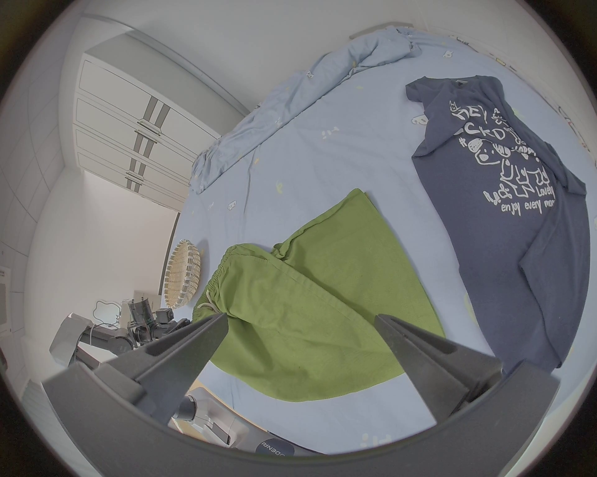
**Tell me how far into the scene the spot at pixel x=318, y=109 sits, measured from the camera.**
The spot at pixel x=318, y=109 appears at a camera distance of 0.447 m.

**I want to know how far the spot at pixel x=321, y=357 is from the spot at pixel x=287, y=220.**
The spot at pixel x=321, y=357 and the spot at pixel x=287, y=220 are 0.271 m apart.

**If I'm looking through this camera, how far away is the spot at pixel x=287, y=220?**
The estimated depth of the spot at pixel x=287, y=220 from the camera is 0.354 m.

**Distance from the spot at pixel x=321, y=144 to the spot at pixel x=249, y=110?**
A string stretched from the spot at pixel x=249, y=110 to the spot at pixel x=321, y=144 would measure 1.498 m.

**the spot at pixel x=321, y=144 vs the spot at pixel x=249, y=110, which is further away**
Measured from the camera, the farther of the spot at pixel x=321, y=144 and the spot at pixel x=249, y=110 is the spot at pixel x=249, y=110.

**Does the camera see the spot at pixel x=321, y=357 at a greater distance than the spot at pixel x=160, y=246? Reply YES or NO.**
NO

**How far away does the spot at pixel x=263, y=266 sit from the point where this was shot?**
The camera sees the spot at pixel x=263, y=266 at a depth of 0.313 m.

